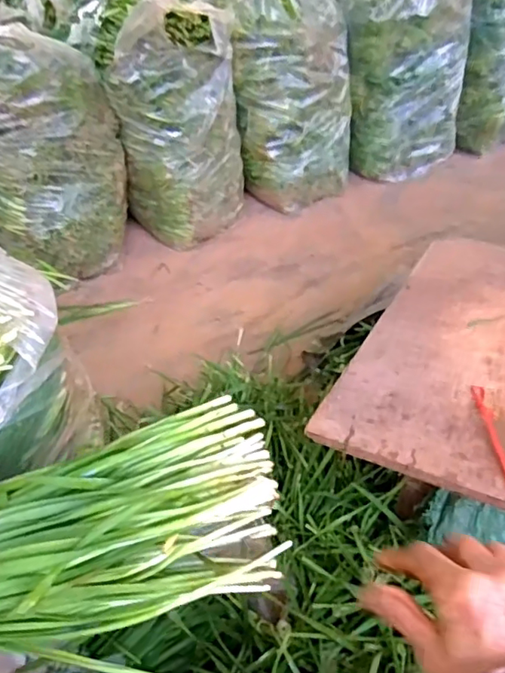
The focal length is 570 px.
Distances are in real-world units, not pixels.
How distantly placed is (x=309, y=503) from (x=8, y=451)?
0.415 meters

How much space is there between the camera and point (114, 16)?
4.252ft

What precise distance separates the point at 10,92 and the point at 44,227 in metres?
0.260

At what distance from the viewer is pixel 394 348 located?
0.640 metres

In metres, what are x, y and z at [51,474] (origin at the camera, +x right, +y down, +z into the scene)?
(-0.139, 0.097, 0.382)

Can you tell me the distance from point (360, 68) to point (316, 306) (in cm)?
65.7

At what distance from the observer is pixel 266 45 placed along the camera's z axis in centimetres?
144.5

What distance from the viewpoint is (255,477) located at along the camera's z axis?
1.189 feet

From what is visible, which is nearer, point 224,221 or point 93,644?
point 93,644

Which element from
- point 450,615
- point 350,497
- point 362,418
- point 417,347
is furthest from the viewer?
point 350,497

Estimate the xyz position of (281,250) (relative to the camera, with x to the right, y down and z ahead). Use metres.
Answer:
(0.076, -0.209, 1.533)

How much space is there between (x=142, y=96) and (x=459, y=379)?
1.014 m

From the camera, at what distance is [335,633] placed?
22.45 inches

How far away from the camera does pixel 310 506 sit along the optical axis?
2.569 feet

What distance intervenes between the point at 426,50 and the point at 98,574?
1587 millimetres

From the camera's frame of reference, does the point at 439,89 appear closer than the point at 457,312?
No

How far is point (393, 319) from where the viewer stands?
68.2 cm

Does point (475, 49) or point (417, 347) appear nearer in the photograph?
point (417, 347)

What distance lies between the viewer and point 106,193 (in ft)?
4.614

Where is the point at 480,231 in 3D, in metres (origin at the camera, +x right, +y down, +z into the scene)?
(0.611, -0.266, 1.591)

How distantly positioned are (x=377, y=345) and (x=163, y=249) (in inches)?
39.94

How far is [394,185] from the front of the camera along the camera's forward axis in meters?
1.729

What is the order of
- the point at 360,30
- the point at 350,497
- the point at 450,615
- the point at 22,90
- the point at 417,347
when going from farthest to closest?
the point at 360,30 → the point at 22,90 → the point at 350,497 → the point at 417,347 → the point at 450,615
